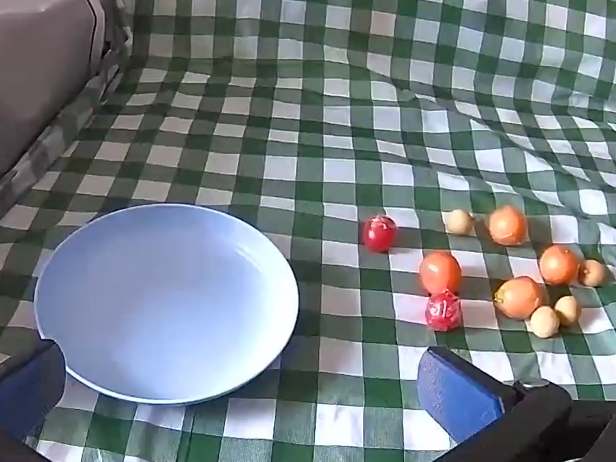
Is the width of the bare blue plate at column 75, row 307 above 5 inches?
Yep.
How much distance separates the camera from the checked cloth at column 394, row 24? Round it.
27 inches.
